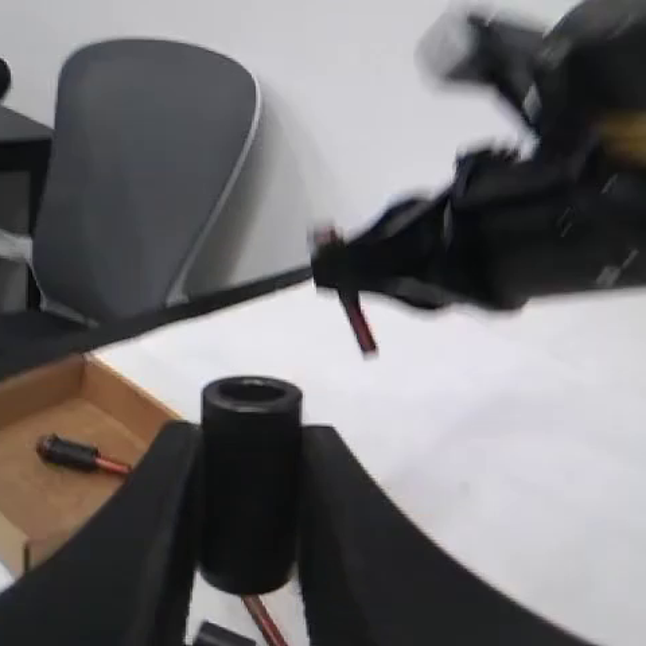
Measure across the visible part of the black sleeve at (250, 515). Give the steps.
Physical size ~ 3.5 cm
Opposite edges: (250, 595), (252, 377)
Apparent size = sqrt((252 - 250)**2 + (595 - 377)**2) = 218 px
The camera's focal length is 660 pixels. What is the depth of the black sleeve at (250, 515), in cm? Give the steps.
Distance = focal length * physical size / apparent size = 660 * 3.5 / 218 = 10.6 cm
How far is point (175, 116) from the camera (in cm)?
102.4
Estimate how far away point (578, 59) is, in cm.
24.0
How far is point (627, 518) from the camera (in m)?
0.533
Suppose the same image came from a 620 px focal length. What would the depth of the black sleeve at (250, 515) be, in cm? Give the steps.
Distance = focal length * physical size / apparent size = 620 * 3.5 / 218 = 10.0 cm
